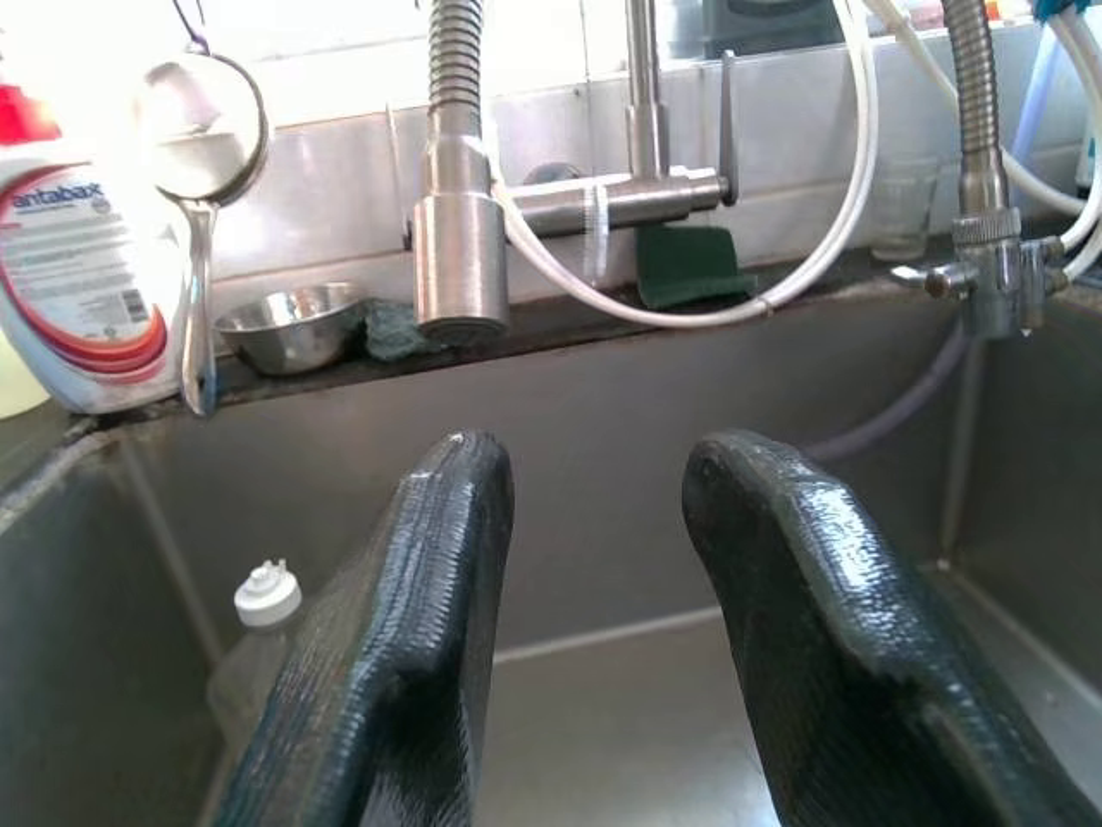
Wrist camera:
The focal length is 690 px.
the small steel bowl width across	2.9 inches
